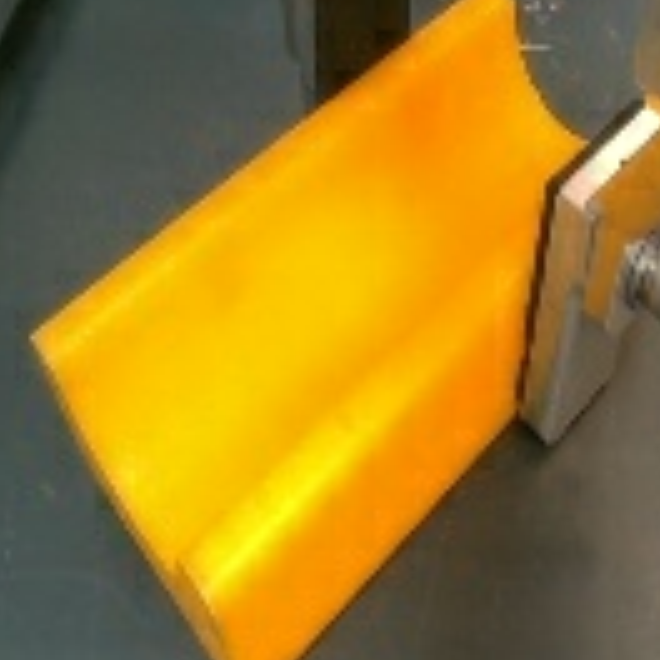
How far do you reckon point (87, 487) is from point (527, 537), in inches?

The distance is about 3.1 in.

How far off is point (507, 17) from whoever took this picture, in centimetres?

About 15.0 cm from the camera.

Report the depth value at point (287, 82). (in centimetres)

Estimated at 20.0 cm.

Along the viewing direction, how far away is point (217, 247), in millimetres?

120 mm or so.

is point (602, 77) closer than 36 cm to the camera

yes

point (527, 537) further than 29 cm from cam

no

